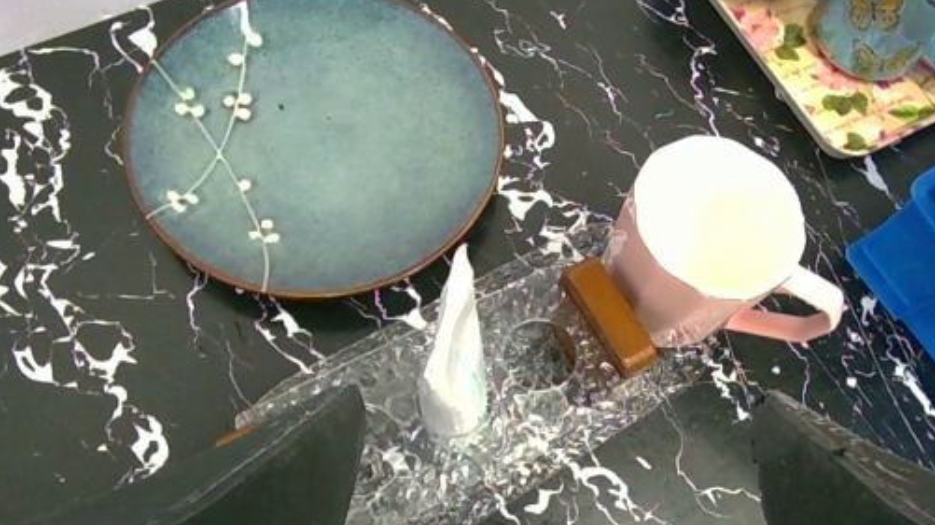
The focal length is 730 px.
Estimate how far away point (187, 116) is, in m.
0.421
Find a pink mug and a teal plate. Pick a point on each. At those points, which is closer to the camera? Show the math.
Pink mug: at (706, 240), depth ≈ 32.9 cm
Teal plate: at (312, 129), depth ≈ 43.9 cm
Depths: 32.9 < 43.9
Closer: pink mug
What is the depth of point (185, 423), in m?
0.376
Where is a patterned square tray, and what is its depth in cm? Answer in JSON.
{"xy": [851, 118], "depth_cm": 51.5}
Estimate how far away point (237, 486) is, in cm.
9.3
